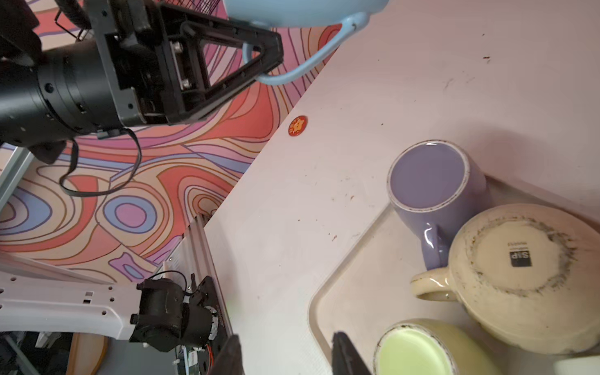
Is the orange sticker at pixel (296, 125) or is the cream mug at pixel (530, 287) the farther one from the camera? The orange sticker
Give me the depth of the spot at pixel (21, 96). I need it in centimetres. 16.4 cm
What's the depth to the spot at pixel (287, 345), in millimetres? 384 mm
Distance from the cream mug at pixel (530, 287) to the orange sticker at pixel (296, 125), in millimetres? 484 mm
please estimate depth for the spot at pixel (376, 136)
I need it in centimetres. 45.1 cm
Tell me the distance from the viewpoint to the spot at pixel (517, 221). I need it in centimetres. 20.7 cm
